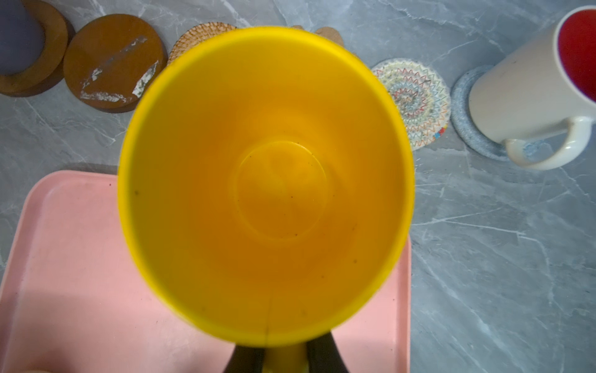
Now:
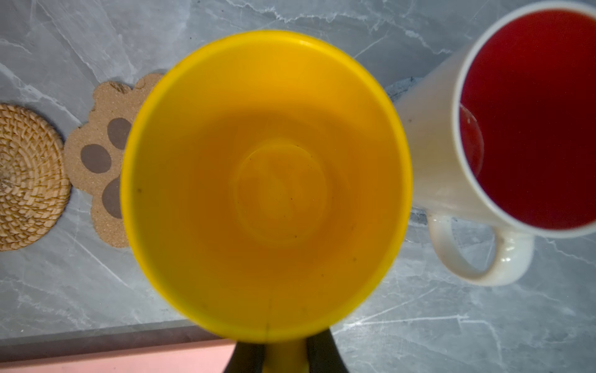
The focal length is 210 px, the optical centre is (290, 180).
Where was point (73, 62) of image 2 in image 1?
[274, 11]
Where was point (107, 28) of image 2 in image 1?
out of view
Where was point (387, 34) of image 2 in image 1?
[477, 39]
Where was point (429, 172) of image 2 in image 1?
[529, 84]
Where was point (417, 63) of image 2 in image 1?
[496, 60]
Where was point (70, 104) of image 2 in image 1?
hidden
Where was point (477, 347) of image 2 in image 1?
[531, 258]
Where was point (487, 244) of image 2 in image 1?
[539, 185]
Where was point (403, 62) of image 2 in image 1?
[486, 57]
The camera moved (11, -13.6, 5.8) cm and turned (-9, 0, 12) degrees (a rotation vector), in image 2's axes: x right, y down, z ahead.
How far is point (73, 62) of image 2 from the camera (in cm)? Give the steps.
In image 1: (274, 11)
Lens distortion: small, but non-square pixels can throw off triangulation
Depth by eye ≈ 16.8 cm
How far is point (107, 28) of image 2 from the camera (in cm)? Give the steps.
In image 1: out of view, so can't triangulate
Depth by eye ≈ 16.8 cm
